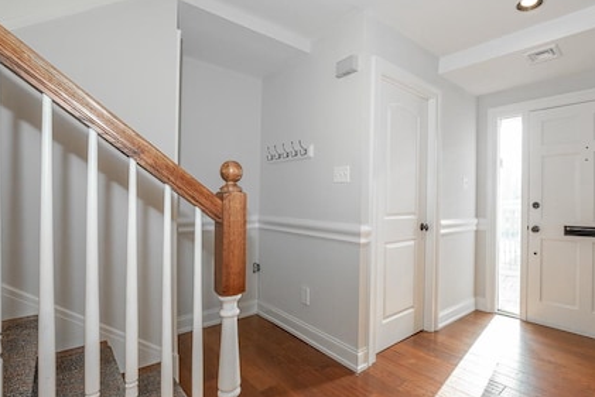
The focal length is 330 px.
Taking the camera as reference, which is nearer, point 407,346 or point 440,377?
point 440,377

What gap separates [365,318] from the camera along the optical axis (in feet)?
7.14

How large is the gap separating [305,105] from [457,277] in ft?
6.85

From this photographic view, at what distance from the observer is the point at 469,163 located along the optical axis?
121 inches

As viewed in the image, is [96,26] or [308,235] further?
[308,235]

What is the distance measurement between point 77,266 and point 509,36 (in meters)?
3.11

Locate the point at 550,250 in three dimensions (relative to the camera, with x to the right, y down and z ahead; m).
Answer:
(2.26, 0.47, 2.60)

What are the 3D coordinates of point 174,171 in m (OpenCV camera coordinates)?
(-0.34, -0.08, 1.05)

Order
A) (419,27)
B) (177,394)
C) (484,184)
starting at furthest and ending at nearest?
(484,184)
(419,27)
(177,394)

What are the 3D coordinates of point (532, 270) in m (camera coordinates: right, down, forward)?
(2.16, 0.67, 2.71)

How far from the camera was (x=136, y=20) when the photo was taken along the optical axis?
207 cm

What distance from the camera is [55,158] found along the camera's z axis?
1.93 m

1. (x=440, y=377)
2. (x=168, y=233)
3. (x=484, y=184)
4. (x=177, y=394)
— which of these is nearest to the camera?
(x=168, y=233)

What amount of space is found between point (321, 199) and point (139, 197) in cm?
117

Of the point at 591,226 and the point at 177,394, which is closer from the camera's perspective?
the point at 177,394

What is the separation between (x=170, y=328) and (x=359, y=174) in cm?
149

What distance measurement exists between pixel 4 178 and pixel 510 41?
3148 millimetres

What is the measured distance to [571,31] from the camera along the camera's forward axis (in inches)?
75.5

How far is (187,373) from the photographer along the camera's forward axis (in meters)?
2.26

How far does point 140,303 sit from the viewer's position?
203 centimetres

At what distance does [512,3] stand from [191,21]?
83.5 inches

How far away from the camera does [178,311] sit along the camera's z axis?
9.71ft

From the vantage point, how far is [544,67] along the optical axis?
7.80 ft
